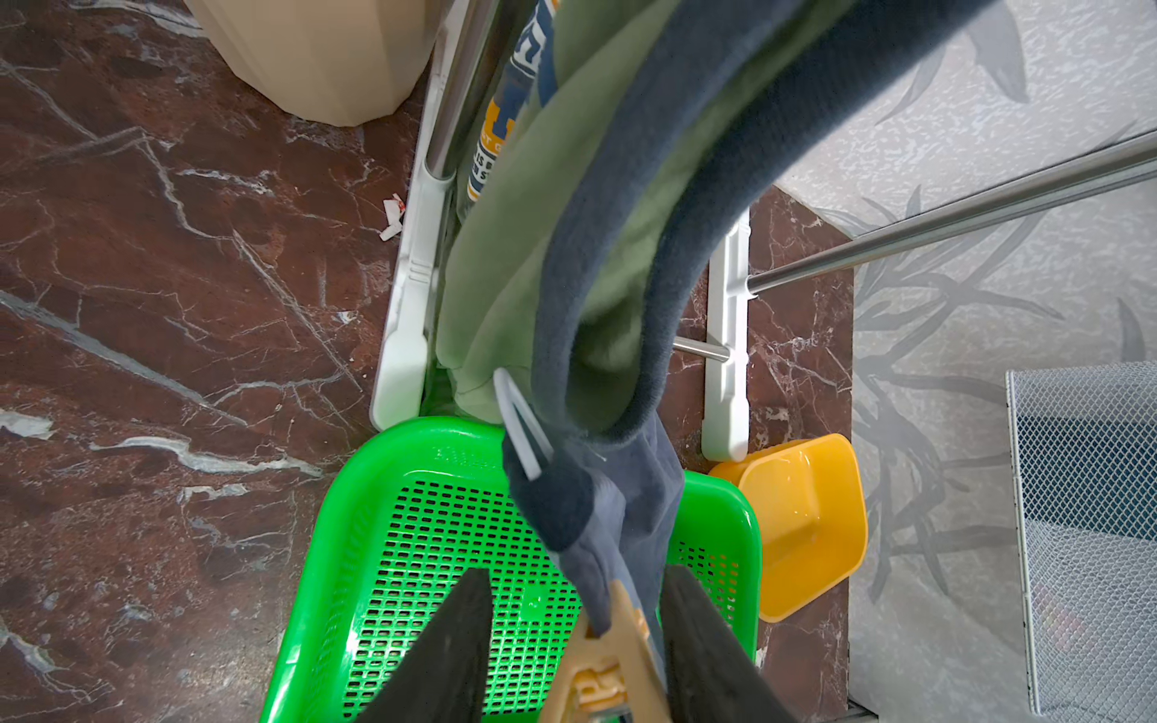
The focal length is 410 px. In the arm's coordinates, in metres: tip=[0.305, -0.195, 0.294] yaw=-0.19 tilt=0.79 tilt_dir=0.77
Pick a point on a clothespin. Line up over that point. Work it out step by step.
Clothespin: pixel (604, 663)
Spot straight below the gripper: (576, 589)
Offset right in the image: about 0.003 m
Offset up in the image: about -0.013 m
Image right, in the arm's axes = (cos(yaw), sin(yaw)) = (cos(-0.19), sin(-0.19)) = (0.982, -0.189)
Image up, in the arm's axes = (-sin(yaw), cos(yaw)) = (0.189, 0.982)
Move = offset right * image right + offset up * image up = 0.003 * (0.982, -0.189) + (-0.013) * (0.189, 0.982) = (0.000, -0.013) m
Target = tip + move = (0.305, -0.195) + (0.000, -0.013) = (0.305, -0.208) m
Distance to move = sqrt(0.000^2 + (-0.013)^2) = 0.013 m
Lined up before moving (within 0.02 m)? 0.013 < 0.02, so yes
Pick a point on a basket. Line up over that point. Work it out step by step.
Basket: pixel (338, 500)
Spot straight below the gripper: (576, 589)
Offset right in the image: about -0.046 m
Offset up in the image: about -0.004 m
Image right, in the arm's axes = (cos(yaw), sin(yaw)) = (cos(-0.19), sin(-0.19)) = (0.982, -0.189)
Image up, in the arm's axes = (-sin(yaw), cos(yaw)) = (0.189, 0.982)
Move = offset right * image right + offset up * image up = -0.046 * (0.982, -0.189) + (-0.004) * (0.189, 0.982) = (-0.046, 0.005) m
Target = tip + move = (0.305, -0.195) + (-0.046, 0.005) = (0.259, -0.190) m
Distance to move = sqrt((-0.046)^2 + 0.005^2) = 0.046 m
Lined up before moving (within 0.02 m)? 0.046 >= 0.02, so no
